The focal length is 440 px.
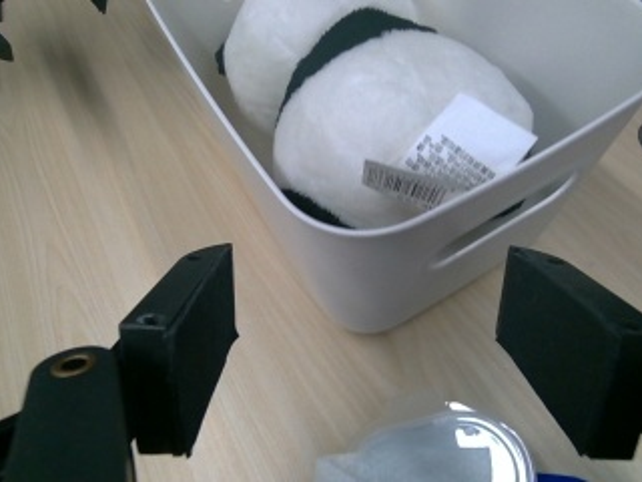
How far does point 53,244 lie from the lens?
0.336 meters

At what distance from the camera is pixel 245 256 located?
31.5cm

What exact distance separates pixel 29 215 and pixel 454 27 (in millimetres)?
356

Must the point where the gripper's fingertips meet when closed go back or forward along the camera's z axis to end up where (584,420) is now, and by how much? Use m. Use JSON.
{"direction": "back", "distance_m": 0.040}

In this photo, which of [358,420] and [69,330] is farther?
[69,330]

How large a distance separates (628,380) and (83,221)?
0.365m

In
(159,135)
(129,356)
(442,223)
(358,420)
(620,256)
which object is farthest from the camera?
(159,135)

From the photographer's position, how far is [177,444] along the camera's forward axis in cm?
7.1

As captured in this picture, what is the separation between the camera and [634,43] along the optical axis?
19.3 centimetres

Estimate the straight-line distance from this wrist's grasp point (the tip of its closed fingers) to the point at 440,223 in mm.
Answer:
62

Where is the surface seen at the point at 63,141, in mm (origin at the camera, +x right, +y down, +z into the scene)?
(-229, -88, 388)

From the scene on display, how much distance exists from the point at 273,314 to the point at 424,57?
0.180 metres

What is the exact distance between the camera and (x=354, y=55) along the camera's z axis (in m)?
0.212

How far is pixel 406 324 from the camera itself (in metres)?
0.280

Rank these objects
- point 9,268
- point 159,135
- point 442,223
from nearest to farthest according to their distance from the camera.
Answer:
point 442,223
point 9,268
point 159,135

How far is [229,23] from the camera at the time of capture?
32.6 centimetres

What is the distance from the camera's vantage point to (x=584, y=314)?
0.072 meters

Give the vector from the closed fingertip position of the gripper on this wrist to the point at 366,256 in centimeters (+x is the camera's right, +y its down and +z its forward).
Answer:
(0.7, -0.1, 5.3)

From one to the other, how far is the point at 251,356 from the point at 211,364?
20.5 centimetres

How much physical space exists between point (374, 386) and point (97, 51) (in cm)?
42.3

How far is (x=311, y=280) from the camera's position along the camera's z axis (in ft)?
0.780

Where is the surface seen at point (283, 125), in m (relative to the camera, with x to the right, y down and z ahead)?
(-0.020, -0.061, 0.232)

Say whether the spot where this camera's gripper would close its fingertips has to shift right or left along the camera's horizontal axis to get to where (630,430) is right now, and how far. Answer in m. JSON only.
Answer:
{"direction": "right", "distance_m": 0.040}

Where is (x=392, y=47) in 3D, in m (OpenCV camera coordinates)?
(0.035, -0.094, 0.211)

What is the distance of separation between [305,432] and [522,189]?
17.9 cm

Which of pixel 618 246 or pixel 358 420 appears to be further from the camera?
pixel 618 246

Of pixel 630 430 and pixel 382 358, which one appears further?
pixel 382 358
